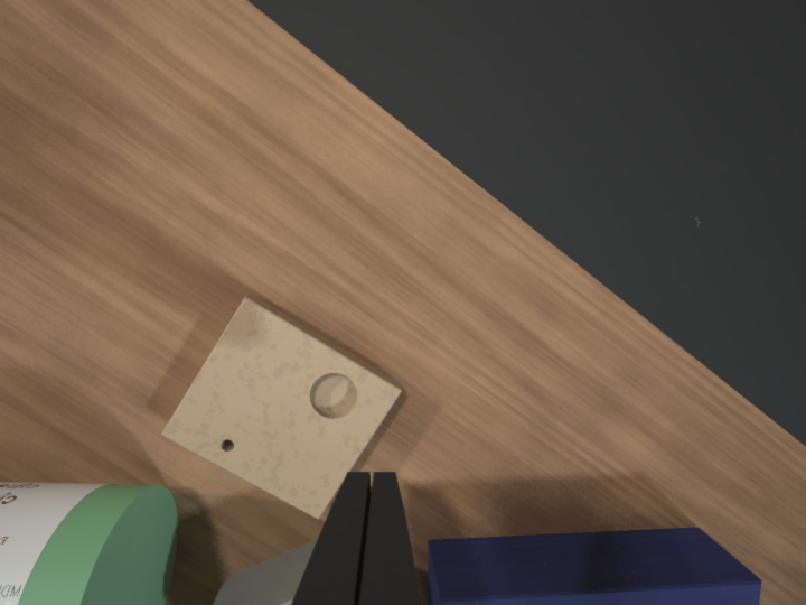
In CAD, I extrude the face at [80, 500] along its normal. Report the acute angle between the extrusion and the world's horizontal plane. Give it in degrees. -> 2
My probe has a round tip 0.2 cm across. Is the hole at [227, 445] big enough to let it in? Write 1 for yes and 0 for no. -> 1
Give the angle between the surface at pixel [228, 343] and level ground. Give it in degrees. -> 0
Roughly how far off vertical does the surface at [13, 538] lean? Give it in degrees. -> 26
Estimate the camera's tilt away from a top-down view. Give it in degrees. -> 8
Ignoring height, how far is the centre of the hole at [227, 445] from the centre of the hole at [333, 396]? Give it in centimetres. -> 4.2
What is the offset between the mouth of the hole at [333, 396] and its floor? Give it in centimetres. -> 0.4
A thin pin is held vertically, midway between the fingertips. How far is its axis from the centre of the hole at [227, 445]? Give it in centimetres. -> 5.3
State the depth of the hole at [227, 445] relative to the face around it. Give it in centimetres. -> 0.6
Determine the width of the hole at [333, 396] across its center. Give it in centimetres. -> 1.7
